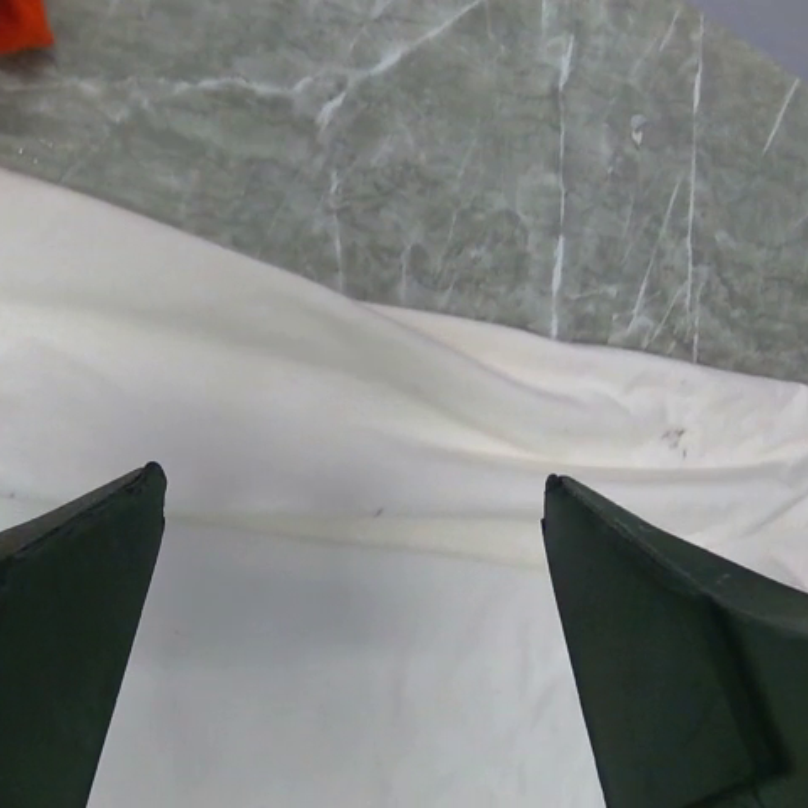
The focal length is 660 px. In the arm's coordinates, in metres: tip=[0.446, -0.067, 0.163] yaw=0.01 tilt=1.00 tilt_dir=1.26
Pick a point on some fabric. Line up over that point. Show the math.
Fabric: pixel (46, 340)
Going straight down, the gripper lands at: (219, 462)
Error right in the picture ≈ -0.068 m
Error up in the picture ≈ 0.047 m
Picture right, in the arm's axes = (cos(yaw), sin(yaw)) = (cos(0.01), sin(0.01)) = (1.000, 0.010)
Picture up, in the arm's axes = (-sin(yaw), cos(yaw)) = (-0.010, 1.000)
Move = error right × picture right + error up × picture up = -0.068 × (1.000, 0.010) + 0.047 × (-0.010, 1.000) = (-0.068, 0.046) m
Goal = tip + move = (0.446, -0.067) + (-0.068, 0.046) = (0.378, -0.021) m
Length of the move = √((-0.068)² + 0.046²) = 0.082 m
Already lined up (within 0.02 m)? 0.082 ≥ 0.02, so no
